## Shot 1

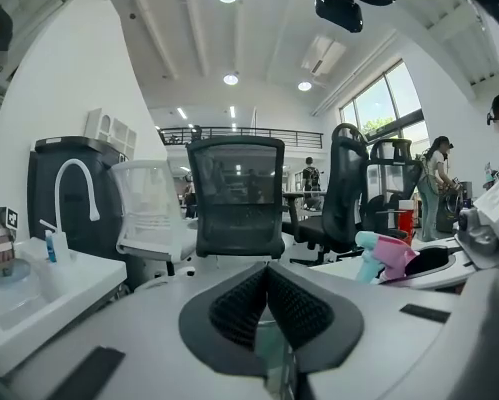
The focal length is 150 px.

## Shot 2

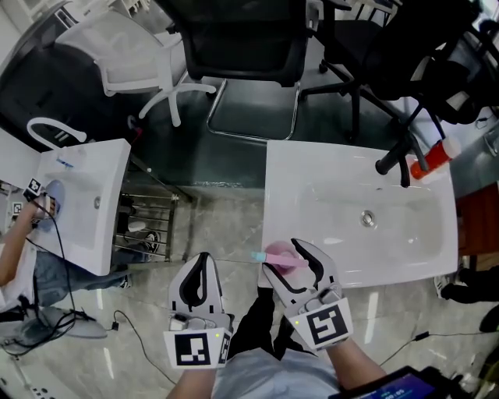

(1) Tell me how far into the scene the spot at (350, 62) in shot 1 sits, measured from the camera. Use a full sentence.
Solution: The estimated depth of the spot at (350, 62) in shot 1 from the camera is 284 centimeters.
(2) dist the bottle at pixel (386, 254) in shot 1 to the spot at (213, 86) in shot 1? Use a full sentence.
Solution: The spot at (213, 86) in shot 1 lies at a distance from the bottle at pixel (386, 254) in shot 1 of about 675 centimeters.
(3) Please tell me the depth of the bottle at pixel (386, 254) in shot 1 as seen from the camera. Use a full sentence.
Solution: The camera is separated from the bottle at pixel (386, 254) in shot 1 by 11 centimeters.
